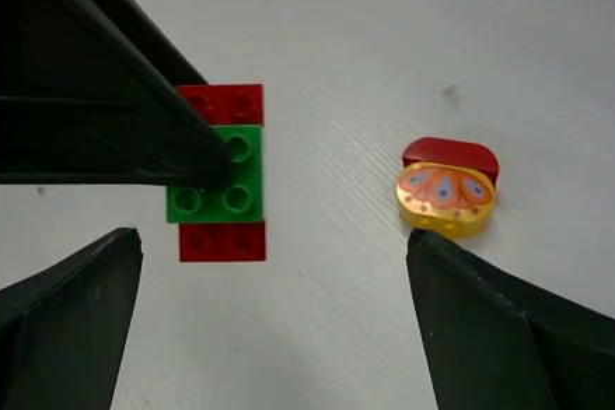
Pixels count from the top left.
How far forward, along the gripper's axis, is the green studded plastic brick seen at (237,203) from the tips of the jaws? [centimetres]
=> 2.3cm
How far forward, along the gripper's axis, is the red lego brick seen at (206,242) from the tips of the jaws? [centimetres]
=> 2.0cm
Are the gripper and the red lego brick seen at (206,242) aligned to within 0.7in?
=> no
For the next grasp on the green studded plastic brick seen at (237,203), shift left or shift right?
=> left
